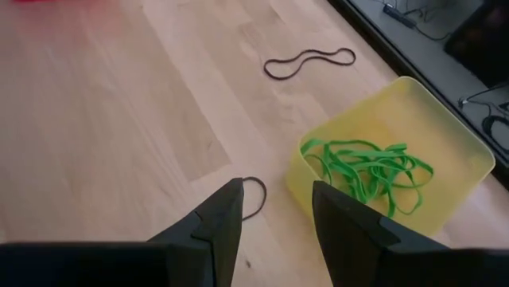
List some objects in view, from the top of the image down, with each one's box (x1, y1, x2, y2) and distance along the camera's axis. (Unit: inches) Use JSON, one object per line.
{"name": "yellow plastic container", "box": [286, 77, 495, 236], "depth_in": 12.5}
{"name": "black cable", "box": [482, 116, 509, 153], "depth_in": 67.1}
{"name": "green rubber band", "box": [300, 139, 433, 218], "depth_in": 10.9}

